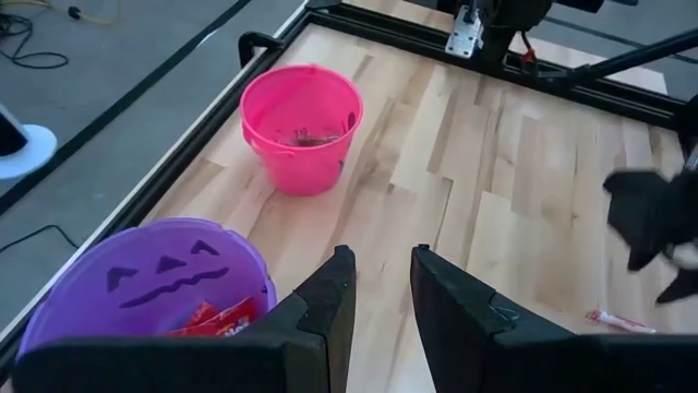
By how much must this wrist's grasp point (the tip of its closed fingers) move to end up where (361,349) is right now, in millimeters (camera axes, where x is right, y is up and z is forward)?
(0, -144, 273)

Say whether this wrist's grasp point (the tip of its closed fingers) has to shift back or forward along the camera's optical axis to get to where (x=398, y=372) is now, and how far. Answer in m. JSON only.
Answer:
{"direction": "forward", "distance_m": 0.263}

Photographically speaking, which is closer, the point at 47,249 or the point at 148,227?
the point at 148,227

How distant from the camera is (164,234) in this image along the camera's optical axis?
12.04 inches

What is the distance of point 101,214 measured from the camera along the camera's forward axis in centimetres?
137.3

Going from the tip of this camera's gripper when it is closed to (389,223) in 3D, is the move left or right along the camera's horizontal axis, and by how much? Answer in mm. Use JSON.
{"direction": "right", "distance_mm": 40}

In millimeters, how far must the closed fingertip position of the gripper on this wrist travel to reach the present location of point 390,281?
331

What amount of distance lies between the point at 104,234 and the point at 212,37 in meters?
2.010

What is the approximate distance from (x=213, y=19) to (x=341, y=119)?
214.4cm

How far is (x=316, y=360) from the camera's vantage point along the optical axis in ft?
0.170

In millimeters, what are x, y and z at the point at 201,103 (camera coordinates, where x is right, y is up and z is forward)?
(-753, 482, 1756)

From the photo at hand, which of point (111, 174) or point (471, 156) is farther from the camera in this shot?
point (111, 174)

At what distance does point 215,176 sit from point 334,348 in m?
0.469

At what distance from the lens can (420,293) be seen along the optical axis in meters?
0.095

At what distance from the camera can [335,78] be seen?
18.00 inches

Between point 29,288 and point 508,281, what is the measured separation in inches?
59.72

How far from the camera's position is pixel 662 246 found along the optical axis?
303mm

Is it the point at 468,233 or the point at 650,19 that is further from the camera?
the point at 650,19

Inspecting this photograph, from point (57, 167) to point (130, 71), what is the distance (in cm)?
66.7

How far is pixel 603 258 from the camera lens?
47.3cm

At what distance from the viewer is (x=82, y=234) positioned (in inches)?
52.00

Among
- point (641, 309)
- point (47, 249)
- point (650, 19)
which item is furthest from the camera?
point (650, 19)

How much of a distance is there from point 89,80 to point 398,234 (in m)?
2.047

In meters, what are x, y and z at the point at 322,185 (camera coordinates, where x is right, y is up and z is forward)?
(-0.040, 0.020, 0.470)

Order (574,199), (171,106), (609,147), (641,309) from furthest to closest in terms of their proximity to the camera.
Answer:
(171,106) > (609,147) > (574,199) > (641,309)

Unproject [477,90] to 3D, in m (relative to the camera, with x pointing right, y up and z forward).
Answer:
(0.230, 0.201, 0.647)

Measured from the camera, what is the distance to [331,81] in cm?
46.3
